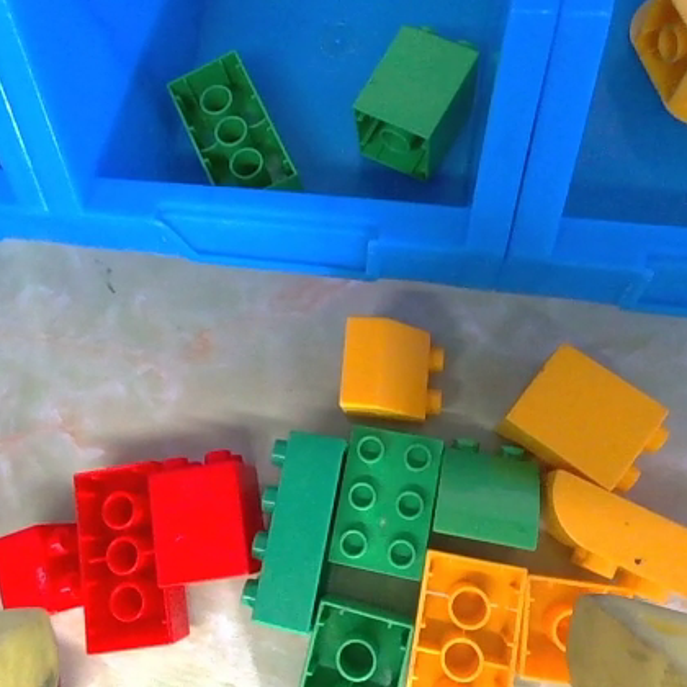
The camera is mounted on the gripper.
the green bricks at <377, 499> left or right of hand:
Right.
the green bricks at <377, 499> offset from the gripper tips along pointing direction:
0.109 metres.
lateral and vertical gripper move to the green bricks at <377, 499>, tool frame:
Right by 0.024 metres, down by 0.053 metres.
